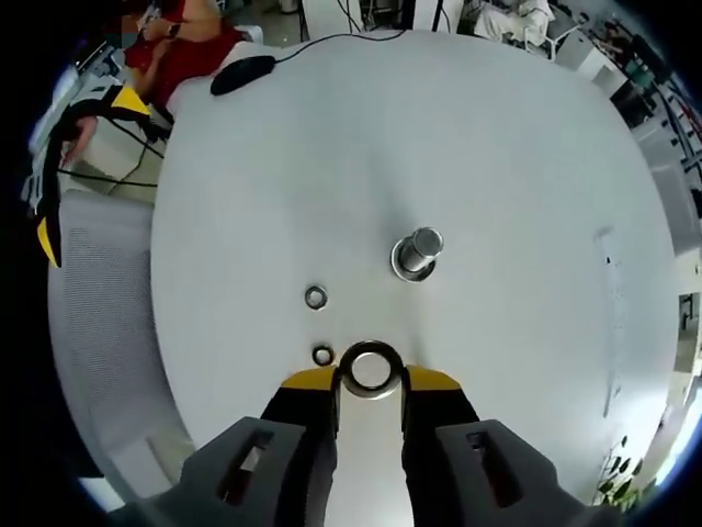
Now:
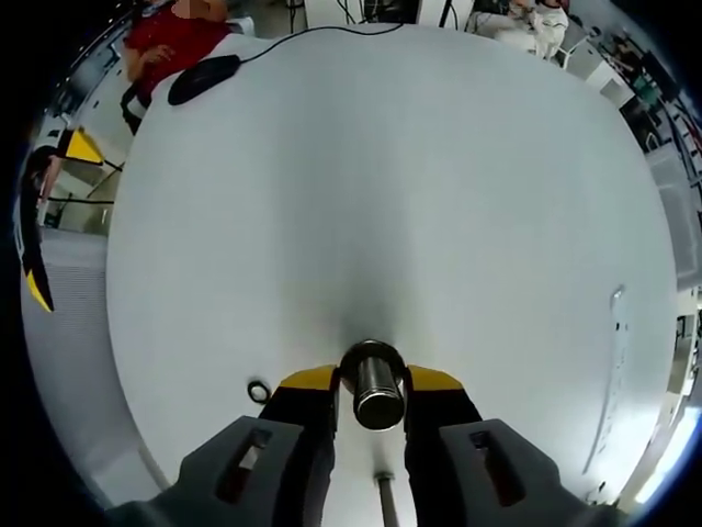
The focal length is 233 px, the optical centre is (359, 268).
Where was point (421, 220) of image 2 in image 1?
[433, 167]
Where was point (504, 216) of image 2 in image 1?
[491, 166]
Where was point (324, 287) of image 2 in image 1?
[371, 209]
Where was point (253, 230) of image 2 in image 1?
[313, 176]
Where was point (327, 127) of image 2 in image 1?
[360, 111]
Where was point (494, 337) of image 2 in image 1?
[497, 246]
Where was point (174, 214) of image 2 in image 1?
[237, 173]
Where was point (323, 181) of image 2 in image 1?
[363, 144]
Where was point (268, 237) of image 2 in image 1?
[325, 180]
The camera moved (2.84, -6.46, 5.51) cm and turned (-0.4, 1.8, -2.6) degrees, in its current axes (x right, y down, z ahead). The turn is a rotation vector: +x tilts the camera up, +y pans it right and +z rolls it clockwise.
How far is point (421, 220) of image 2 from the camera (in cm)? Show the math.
In image 1: (433, 167)
Lens distortion: too large to triangulate
Depth by eye ≈ 15.2 cm
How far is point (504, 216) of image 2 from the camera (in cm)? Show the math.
In image 1: (491, 166)
Lens distortion: too large to triangulate
Depth by eye ≈ 15.2 cm
